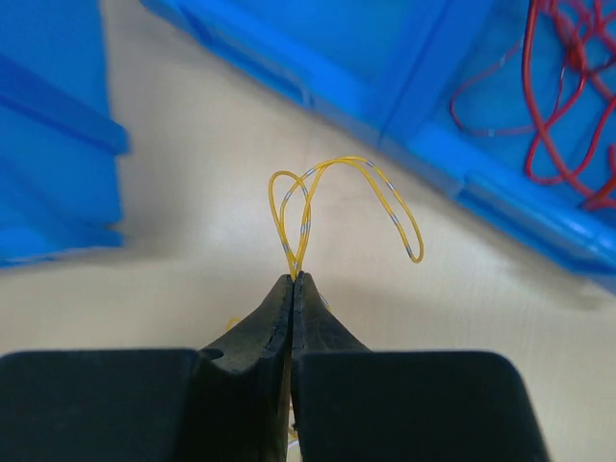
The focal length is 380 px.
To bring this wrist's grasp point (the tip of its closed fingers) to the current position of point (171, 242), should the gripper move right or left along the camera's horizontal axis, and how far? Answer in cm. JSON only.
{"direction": "left", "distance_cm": 7.6}

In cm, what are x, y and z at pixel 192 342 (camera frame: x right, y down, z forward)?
(-6.7, 6.2, 21.8)

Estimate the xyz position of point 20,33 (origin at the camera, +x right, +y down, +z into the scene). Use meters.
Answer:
(-0.123, -0.086, 0.161)

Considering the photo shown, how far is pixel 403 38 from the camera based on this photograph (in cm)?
13.1

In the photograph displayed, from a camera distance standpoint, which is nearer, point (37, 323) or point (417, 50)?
point (417, 50)

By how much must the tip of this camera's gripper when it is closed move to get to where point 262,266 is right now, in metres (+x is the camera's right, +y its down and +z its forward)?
(-0.022, -0.001, 0.068)

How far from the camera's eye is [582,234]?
0.15 metres

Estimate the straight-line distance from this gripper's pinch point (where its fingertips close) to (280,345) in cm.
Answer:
6.8

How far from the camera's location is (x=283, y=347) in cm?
8.2

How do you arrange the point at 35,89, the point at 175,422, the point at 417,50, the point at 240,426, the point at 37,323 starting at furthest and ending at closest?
the point at 37,323 > the point at 35,89 > the point at 417,50 > the point at 240,426 > the point at 175,422

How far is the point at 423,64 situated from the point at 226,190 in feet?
0.42

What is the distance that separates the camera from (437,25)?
0.395 ft

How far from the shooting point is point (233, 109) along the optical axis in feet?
0.73

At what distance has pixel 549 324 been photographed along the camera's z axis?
8.01 inches

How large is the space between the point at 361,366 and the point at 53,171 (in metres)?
0.18

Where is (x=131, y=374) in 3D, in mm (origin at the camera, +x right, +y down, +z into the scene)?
(-15, 12, 33)

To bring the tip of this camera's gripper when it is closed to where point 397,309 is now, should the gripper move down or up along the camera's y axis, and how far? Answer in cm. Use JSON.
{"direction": "down", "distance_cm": 2.3}

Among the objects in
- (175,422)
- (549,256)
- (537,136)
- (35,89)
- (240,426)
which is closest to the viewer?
(175,422)

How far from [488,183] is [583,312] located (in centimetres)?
10.7

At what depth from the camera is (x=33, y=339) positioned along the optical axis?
0.23m

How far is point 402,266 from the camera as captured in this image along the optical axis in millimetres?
211

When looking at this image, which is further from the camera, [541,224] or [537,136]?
[537,136]

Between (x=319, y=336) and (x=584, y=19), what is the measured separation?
234mm

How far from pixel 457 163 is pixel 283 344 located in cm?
11.4

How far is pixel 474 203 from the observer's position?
0.18 meters

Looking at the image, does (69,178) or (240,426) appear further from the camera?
(69,178)
